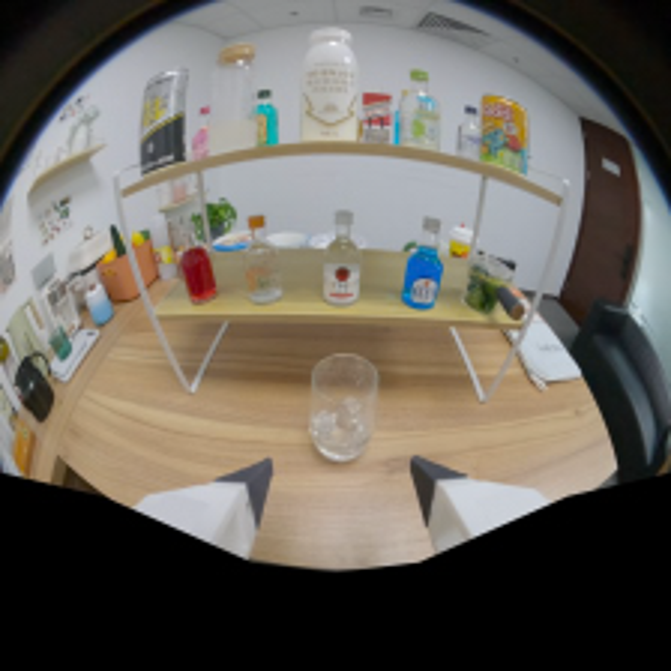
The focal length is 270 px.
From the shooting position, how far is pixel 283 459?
30.2cm

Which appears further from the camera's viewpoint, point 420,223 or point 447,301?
point 420,223

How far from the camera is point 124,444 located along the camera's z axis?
280 mm

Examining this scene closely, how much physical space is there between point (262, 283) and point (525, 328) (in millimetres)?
318

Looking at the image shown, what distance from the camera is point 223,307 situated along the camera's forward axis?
28.4 cm

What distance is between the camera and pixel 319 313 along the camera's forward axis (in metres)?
0.272

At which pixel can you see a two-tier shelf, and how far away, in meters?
(336, 313), 0.272 meters

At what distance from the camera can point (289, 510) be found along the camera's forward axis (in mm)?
249

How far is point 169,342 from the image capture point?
47.0 cm

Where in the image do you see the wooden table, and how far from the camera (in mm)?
[181, 426], 325 mm

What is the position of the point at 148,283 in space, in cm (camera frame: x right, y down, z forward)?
(-59.9, -17.4, 66.5)

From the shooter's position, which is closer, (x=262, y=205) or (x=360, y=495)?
(x=360, y=495)

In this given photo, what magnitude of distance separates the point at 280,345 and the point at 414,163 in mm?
1858

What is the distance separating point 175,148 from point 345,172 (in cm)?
182.5

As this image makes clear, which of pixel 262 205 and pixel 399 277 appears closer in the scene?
pixel 399 277

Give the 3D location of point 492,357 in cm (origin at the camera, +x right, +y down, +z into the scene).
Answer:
(30.7, 4.0, 44.6)

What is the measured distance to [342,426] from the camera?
0.234 metres

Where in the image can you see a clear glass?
(342, 405)

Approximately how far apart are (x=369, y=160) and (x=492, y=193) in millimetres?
1066

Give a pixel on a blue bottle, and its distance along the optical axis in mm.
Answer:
(423, 277), 254 mm

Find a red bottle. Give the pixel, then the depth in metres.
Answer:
[196,274], 0.265 metres

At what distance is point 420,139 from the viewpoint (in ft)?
0.556
